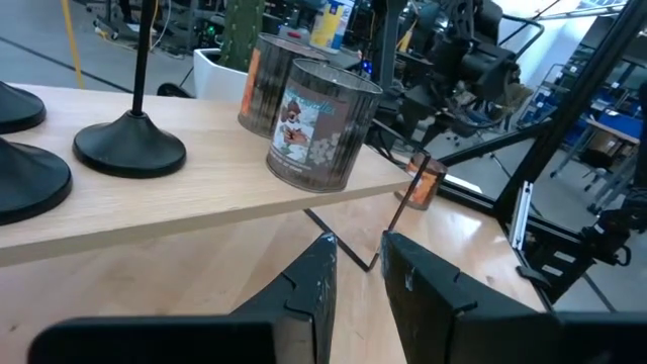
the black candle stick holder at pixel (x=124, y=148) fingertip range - 17.9 cm.
